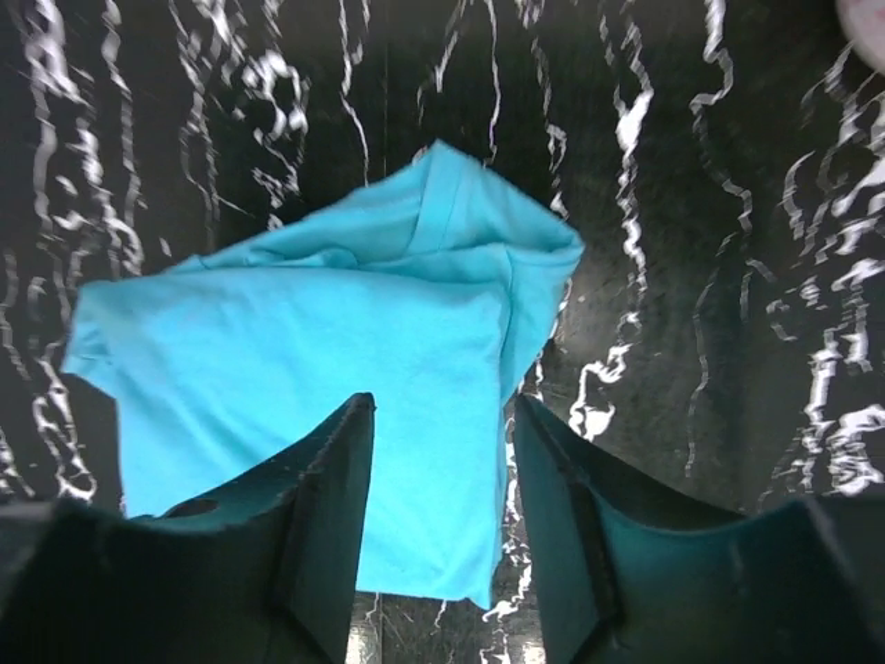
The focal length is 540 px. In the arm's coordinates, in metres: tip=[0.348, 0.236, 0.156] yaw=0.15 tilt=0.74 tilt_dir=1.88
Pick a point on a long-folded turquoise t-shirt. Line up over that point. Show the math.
Long-folded turquoise t-shirt: at (412, 293)
Going straight down, the gripper lands at: (479, 343)
Offset right in the picture ≈ -0.033 m
Offset up in the picture ≈ 0.024 m
Picture right, in the arm's axes = (cos(yaw), sin(yaw)) = (cos(0.15), sin(0.15)) = (0.989, 0.149)
Picture up, in the arm's axes = (-sin(yaw), cos(yaw)) = (-0.149, 0.989)
Move = offset right × picture right + offset up × picture up = -0.033 × (0.989, 0.149) + 0.024 × (-0.149, 0.989) = (-0.036, 0.019) m
Target = tip + move = (0.348, 0.236) + (-0.036, 0.019) = (0.312, 0.255) m
Distance to move = √((-0.036)² + 0.019²) = 0.041 m
Lined up to begin with (within 0.02 m)? 0.041 ≥ 0.02, so no
